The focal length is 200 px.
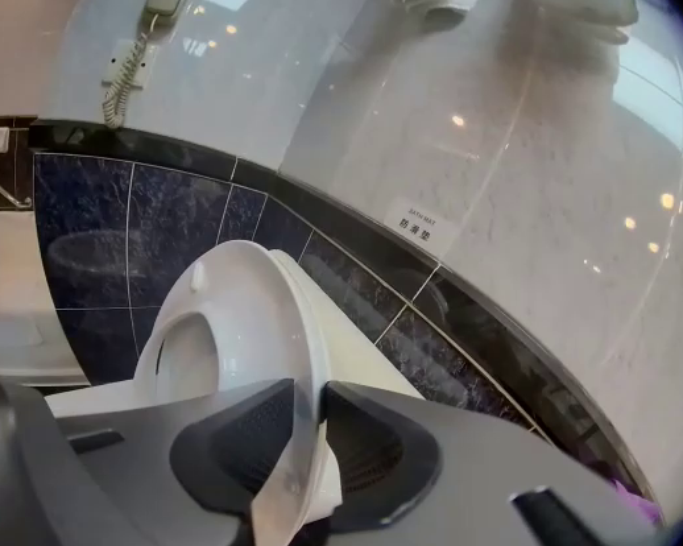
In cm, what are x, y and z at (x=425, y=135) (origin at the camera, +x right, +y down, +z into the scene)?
(12.7, -19.9, 25.5)

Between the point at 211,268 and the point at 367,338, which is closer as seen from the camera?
the point at 211,268

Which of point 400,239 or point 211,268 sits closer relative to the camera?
point 211,268

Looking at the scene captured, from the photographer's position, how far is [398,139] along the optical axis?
0.281 metres

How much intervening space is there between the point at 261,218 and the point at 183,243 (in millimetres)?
225

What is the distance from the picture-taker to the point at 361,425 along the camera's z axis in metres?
0.072

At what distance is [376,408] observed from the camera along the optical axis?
0.239 ft

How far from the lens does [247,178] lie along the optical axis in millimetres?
443

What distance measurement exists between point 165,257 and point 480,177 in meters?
0.658

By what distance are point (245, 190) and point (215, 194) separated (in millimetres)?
80

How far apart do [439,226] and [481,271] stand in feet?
0.248

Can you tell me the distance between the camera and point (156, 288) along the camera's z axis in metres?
0.415

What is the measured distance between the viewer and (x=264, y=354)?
0.120m

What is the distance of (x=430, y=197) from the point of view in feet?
0.841

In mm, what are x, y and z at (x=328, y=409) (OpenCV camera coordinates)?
(-5, 73, 94)

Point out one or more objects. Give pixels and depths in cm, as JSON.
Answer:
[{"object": "seat", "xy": [223, 321], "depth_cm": 13.2}]

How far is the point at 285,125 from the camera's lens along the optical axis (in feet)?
1.403

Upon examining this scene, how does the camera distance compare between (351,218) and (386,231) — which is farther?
(351,218)
